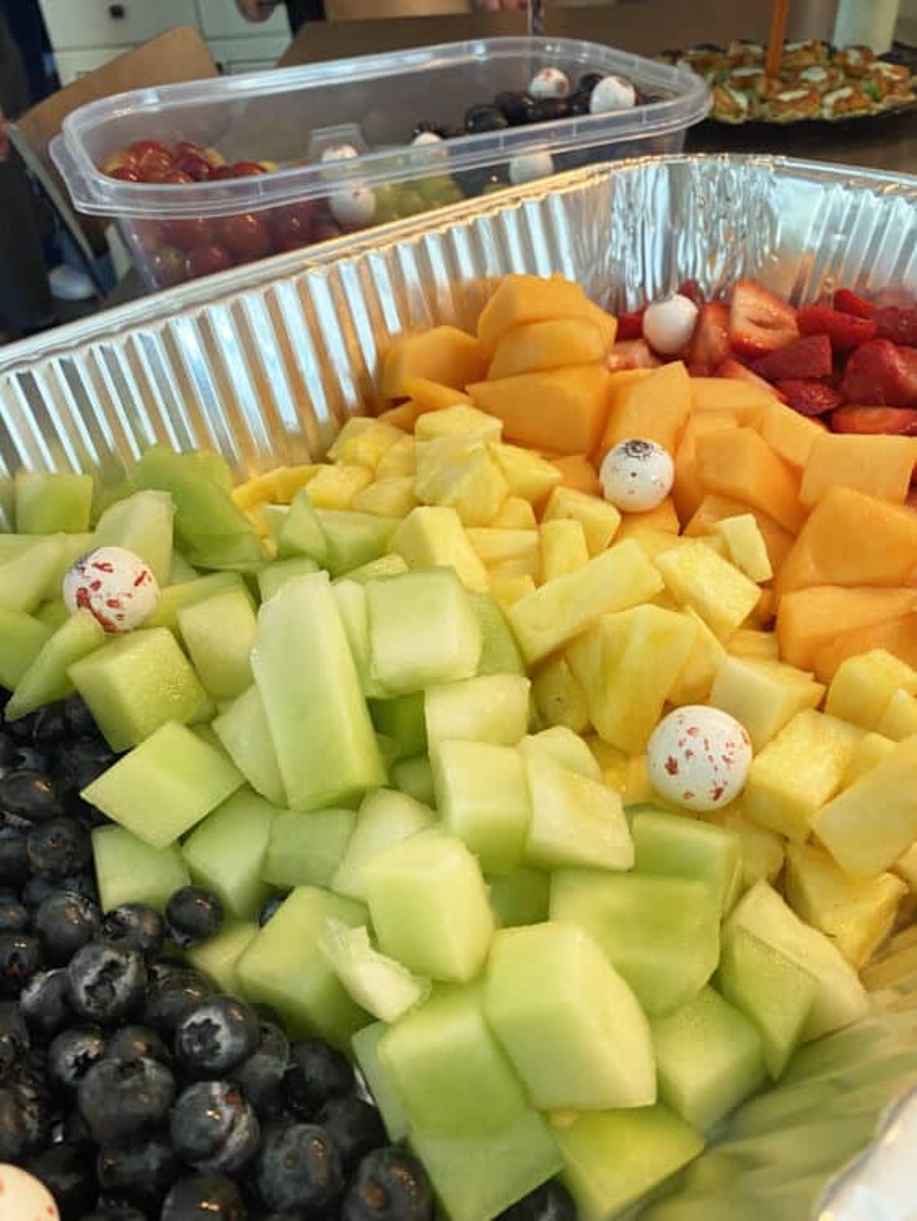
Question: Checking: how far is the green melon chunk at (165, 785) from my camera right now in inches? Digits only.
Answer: 14.4

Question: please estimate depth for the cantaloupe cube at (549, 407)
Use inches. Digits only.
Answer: 18.5

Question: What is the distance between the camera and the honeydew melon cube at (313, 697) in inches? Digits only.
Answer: 14.2

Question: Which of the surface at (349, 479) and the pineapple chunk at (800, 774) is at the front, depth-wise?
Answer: pineapple chunk at (800, 774)

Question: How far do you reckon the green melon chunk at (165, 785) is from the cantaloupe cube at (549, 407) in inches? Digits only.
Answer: 6.8

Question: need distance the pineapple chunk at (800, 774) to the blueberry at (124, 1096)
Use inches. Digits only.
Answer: 6.5

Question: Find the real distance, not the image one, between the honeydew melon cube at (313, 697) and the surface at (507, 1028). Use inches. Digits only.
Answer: 3.4

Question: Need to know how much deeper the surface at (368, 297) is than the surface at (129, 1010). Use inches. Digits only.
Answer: 7.5

